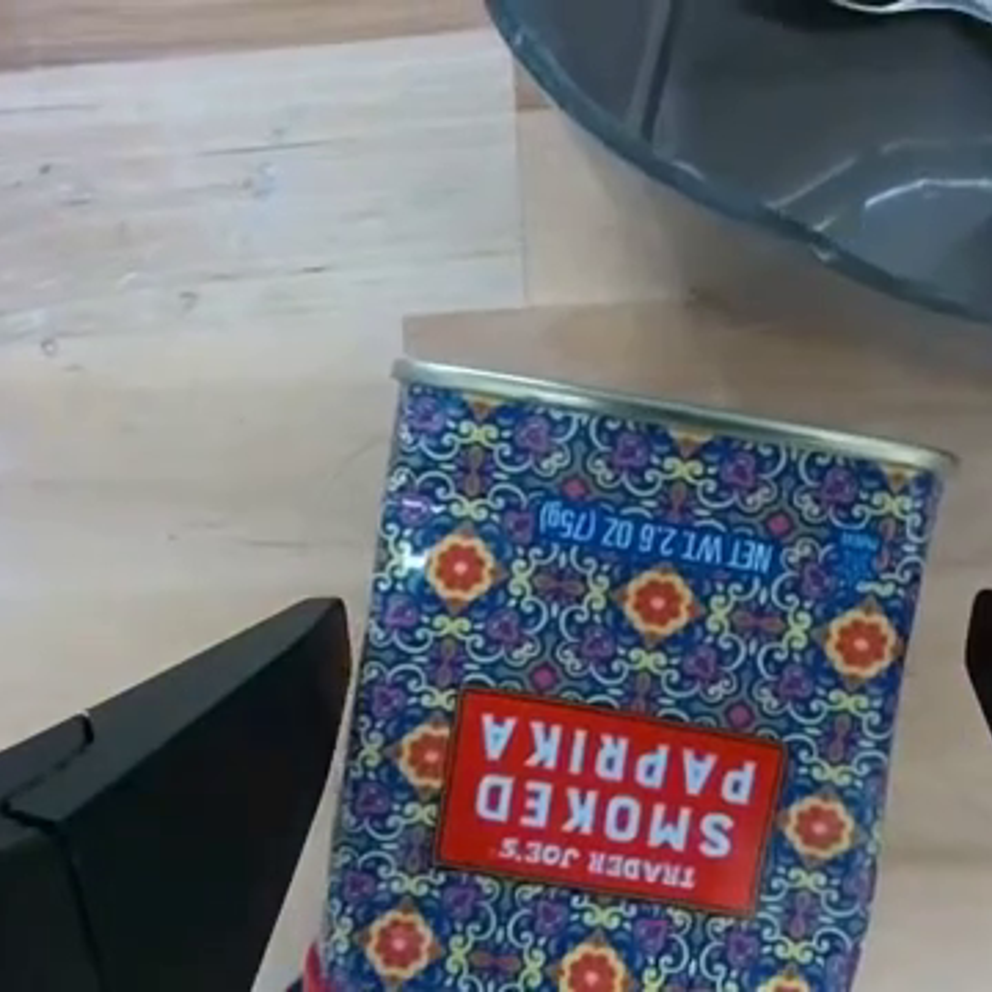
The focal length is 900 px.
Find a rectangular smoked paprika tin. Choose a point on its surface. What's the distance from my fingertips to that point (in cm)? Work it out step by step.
Where the fingertips would meet: at (683, 643), depth ≈ 10.9 cm
Rectangular smoked paprika tin: at (651, 555), depth ≈ 9.3 cm
Ahead = object depth − fingertip depth = 9.3 − 10.9 = -1.6 cm
Right of the fingertips ≈ -0.5 cm
Down from the fingertips ≈ -1.2 cm
Straight-line distance = √(ahead² + right² + down²) = √((-1.6)² + (-0.5)² + (-1.2)²) = 2.1 cm
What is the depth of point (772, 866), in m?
0.094
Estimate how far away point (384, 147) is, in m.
0.142
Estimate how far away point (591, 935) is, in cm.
9.4
